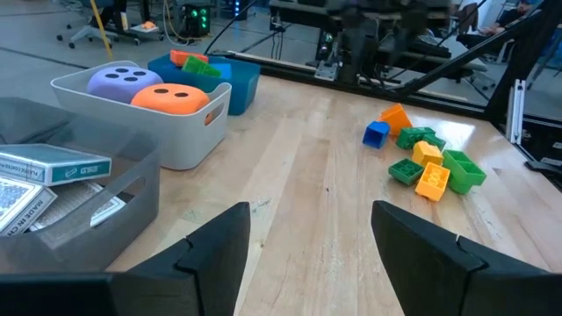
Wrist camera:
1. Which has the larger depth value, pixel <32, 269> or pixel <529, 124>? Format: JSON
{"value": "pixel <529, 124>"}
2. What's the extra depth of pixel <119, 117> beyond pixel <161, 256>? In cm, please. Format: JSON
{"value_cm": 27.1}
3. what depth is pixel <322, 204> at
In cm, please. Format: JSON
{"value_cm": 35.6}
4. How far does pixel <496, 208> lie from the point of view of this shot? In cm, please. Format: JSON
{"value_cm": 39.6}
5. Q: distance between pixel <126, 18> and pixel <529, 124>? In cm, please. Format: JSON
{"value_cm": 326.9}
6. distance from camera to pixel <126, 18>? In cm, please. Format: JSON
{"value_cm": 277.1}
